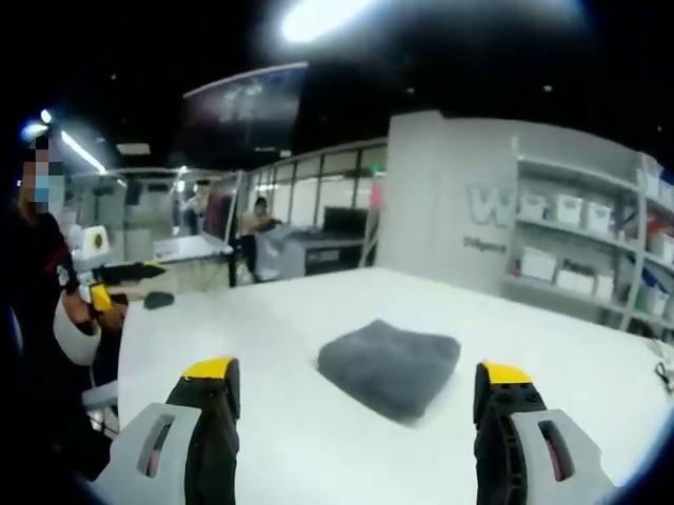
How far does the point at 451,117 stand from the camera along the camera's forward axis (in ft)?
7.558

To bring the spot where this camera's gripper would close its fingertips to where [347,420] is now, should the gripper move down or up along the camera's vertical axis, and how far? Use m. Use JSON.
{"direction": "down", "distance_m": 0.154}

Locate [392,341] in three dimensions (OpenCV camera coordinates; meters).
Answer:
(0.072, 0.138, 0.368)

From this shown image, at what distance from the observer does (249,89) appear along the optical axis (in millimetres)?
528

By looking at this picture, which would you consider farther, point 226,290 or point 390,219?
point 390,219

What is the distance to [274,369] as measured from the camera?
0.326 m

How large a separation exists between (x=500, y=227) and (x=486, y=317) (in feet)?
6.695

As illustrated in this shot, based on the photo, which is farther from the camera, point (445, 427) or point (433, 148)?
point (433, 148)

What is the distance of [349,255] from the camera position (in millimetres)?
2836

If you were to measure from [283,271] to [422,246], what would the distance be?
1.703 m

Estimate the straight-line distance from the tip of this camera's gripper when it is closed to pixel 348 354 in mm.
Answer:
219

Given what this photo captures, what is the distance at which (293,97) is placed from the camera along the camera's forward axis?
20.75 inches

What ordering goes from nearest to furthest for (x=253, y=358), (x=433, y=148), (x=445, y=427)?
(x=445, y=427)
(x=253, y=358)
(x=433, y=148)

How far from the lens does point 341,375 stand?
0.302 m

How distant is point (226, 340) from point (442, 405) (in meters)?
0.406

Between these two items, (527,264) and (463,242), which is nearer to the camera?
(527,264)

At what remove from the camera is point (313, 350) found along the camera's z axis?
0.402 m

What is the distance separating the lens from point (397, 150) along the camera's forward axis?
106.46 inches

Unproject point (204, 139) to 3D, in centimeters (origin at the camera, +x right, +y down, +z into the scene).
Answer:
(-52.4, -44.1, 58.6)

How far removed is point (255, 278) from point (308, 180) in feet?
9.370

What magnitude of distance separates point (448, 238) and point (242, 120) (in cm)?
253.2

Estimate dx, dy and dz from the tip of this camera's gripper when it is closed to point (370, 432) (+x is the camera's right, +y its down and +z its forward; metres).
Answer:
(0.013, 0.161, 0.094)

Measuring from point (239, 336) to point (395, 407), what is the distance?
0.331 meters

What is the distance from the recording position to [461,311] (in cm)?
66.6

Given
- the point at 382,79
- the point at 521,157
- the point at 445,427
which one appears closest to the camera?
the point at 445,427

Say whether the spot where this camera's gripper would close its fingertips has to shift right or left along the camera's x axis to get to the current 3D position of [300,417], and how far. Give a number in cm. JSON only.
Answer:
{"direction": "left", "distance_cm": 7.7}

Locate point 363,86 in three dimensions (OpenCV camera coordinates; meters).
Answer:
(0.166, -2.257, 2.226)
